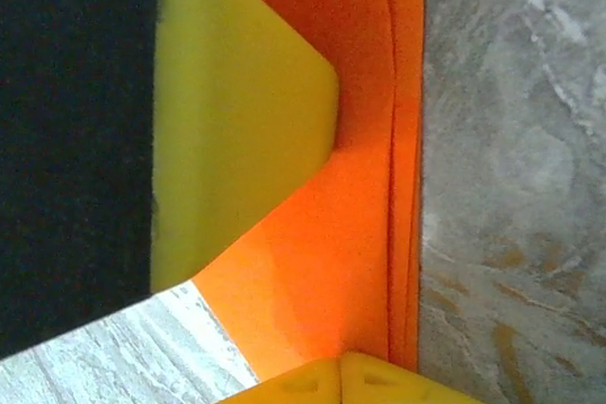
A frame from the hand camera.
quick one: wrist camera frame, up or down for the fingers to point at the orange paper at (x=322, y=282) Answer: up
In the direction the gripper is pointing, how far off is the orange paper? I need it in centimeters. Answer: 0.6
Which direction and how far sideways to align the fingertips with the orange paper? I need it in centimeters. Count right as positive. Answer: -0.4
